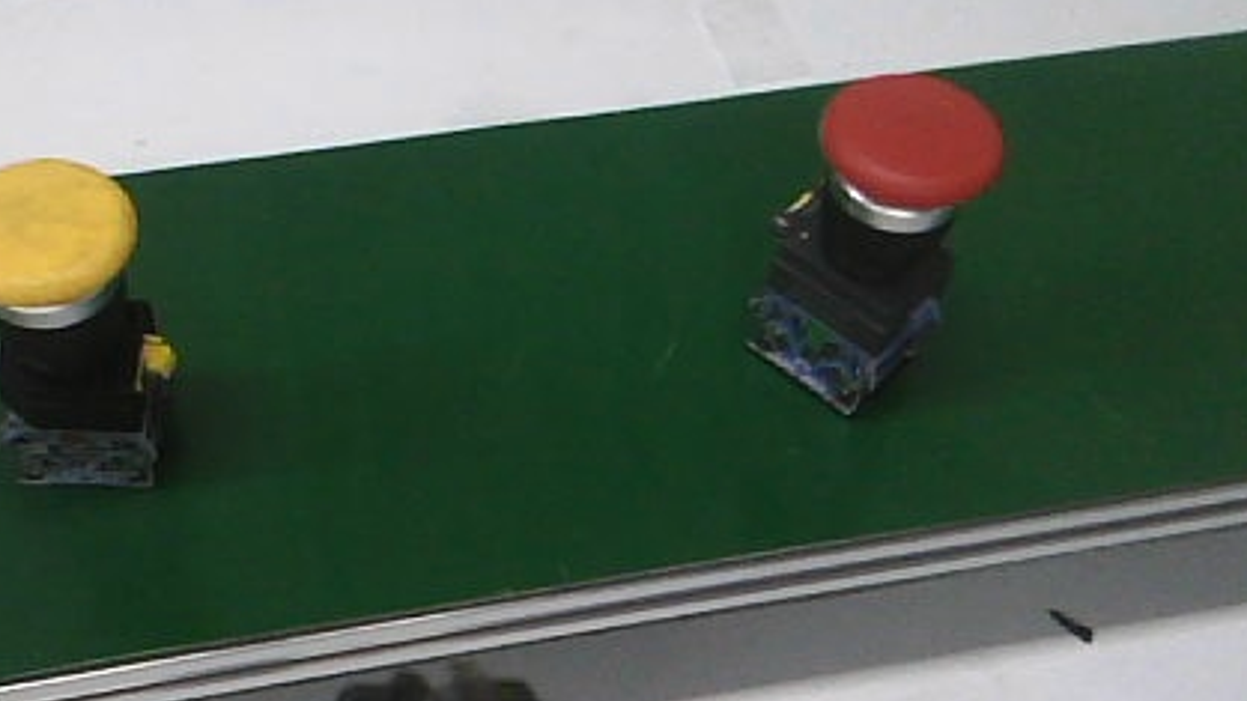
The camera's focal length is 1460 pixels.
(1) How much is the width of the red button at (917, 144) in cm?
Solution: My estimate is 3.8 centimetres.
